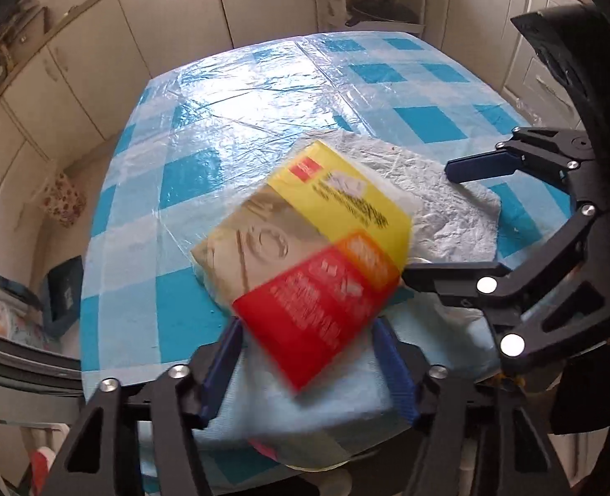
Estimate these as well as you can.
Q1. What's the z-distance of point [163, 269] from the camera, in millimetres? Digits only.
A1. 148

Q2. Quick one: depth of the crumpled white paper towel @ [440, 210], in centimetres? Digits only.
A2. 15.4

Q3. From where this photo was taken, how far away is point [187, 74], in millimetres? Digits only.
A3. 297

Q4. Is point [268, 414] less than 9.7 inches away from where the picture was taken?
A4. Yes.

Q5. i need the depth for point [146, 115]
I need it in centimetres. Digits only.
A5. 25.2

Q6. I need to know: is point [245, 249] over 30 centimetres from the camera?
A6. No.

